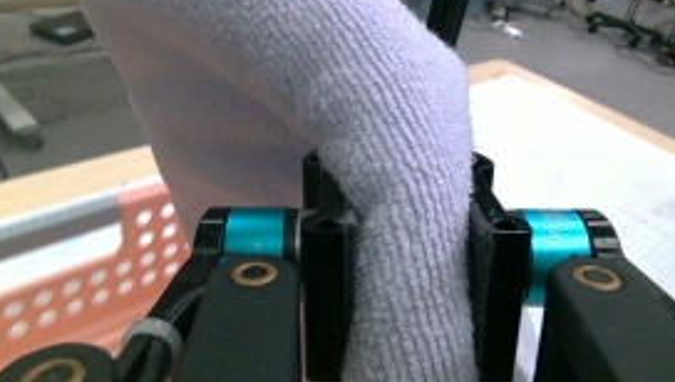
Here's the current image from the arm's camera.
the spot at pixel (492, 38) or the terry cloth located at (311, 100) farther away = spot at pixel (492, 38)
